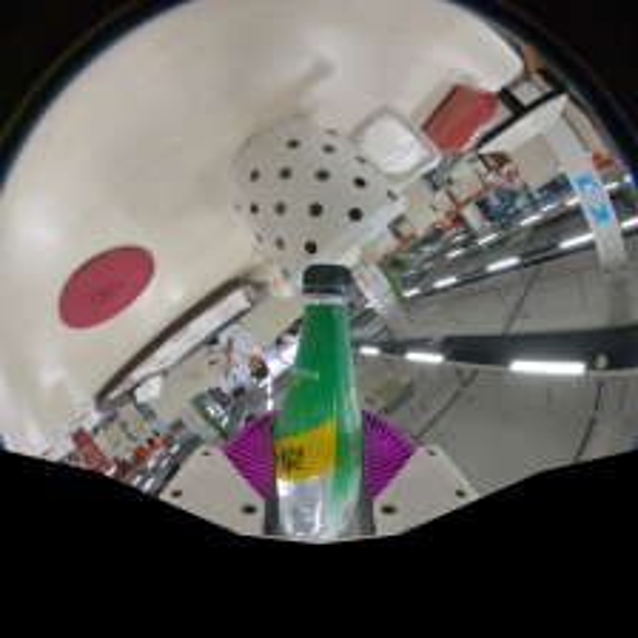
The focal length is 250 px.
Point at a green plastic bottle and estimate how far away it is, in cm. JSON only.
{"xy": [317, 434], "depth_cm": 10.0}
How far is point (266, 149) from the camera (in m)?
0.10
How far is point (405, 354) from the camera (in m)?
4.55
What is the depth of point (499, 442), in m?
2.26
